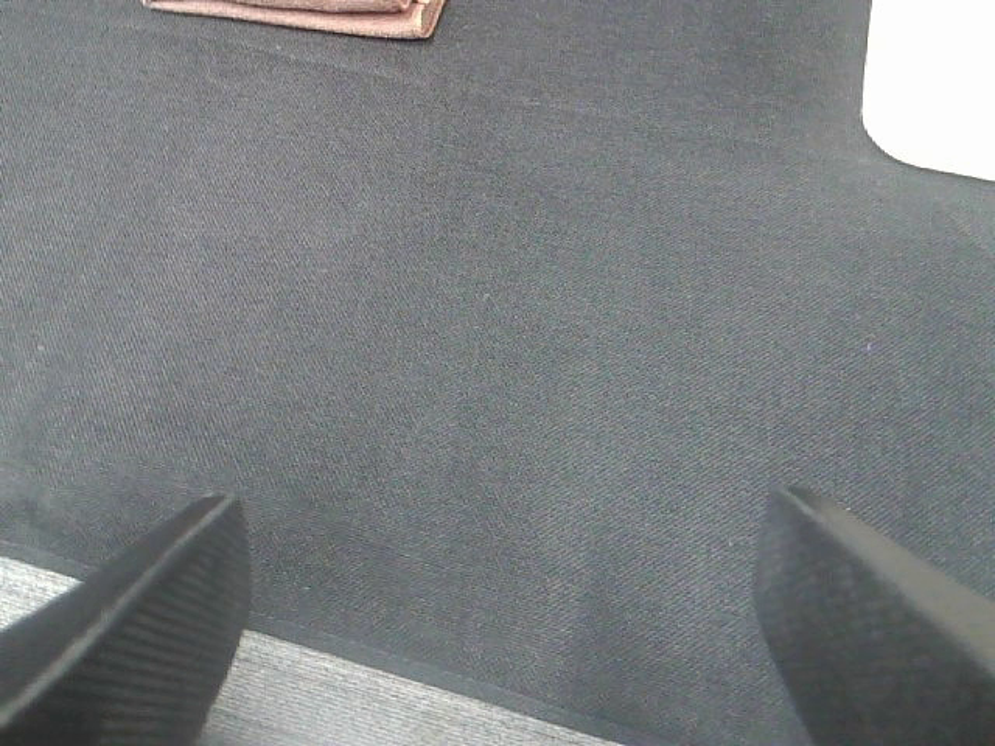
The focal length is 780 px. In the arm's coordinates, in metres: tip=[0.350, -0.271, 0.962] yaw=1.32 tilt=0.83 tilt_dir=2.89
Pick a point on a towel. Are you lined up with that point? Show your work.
Towel: pixel (378, 24)
Where the gripper would land if it went straight down: (483, 662)
Gap right in the image ≈ -0.059 m
Gap up in the image ≈ 0.322 m
Image right, in the arm's axes = (cos(yaw), sin(yaw)) = (cos(1.32), sin(1.32)) = (0.248, 0.969)
Image up, in the arm's axes = (-sin(yaw), cos(yaw)) = (-0.969, 0.248)
Move = gap right * image right + gap up * image up = -0.059 * (0.248, 0.969) + 0.322 * (-0.969, 0.248) = (-0.327, 0.023) m
Target = tip + move = (0.350, -0.271) + (-0.327, 0.023) = (0.023, -0.248) m
Distance to move = sqrt((-0.327)^2 + 0.023^2) = 0.328 m
Lined up (within 0.02 m)? 0.328 >= 0.02, so no
